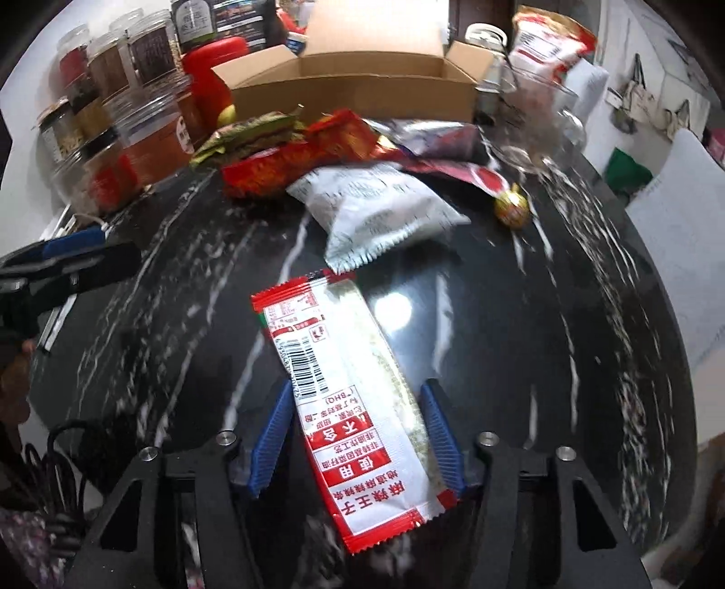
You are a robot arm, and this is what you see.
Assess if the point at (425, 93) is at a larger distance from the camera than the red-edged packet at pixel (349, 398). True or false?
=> True
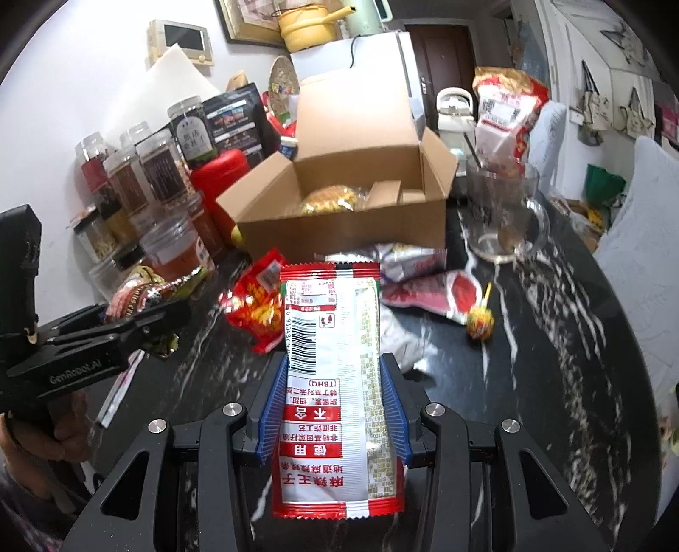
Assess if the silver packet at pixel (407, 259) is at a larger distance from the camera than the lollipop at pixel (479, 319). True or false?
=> True
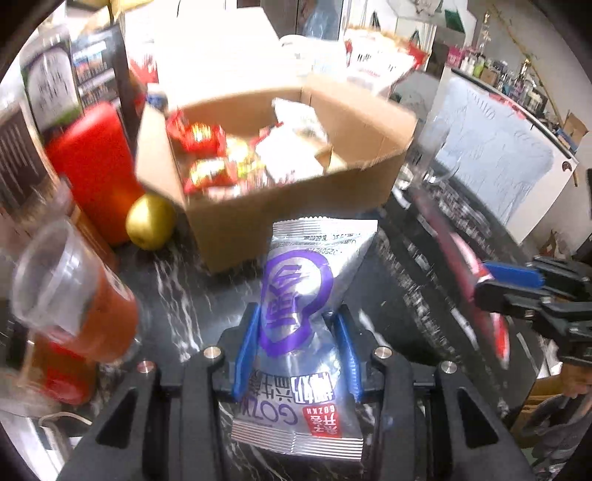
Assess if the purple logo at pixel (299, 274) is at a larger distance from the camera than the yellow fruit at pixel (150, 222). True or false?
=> False
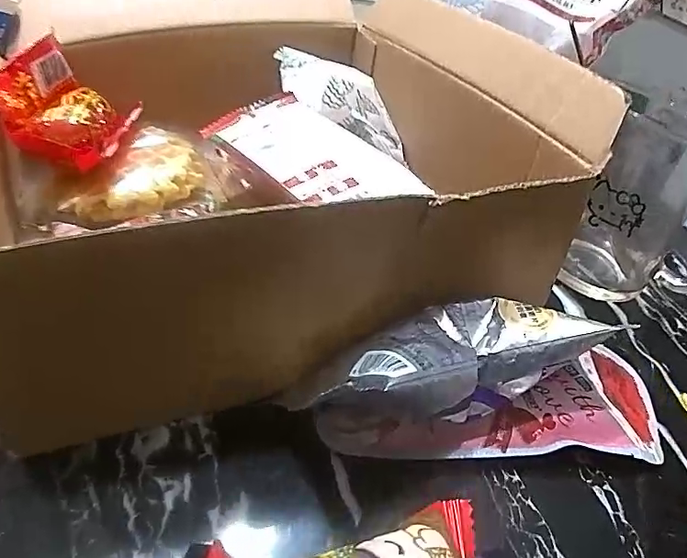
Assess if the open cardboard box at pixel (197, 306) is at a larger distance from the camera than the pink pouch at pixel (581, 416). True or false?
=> False
